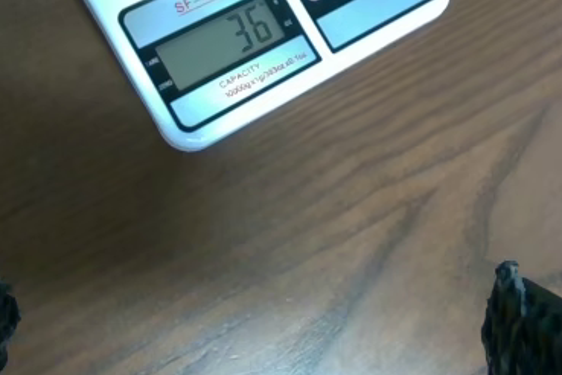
* **the display offset from gripper (L/R) (millimetres):** left: 3
* **the display distance along gripper axis (millimetres):** 132
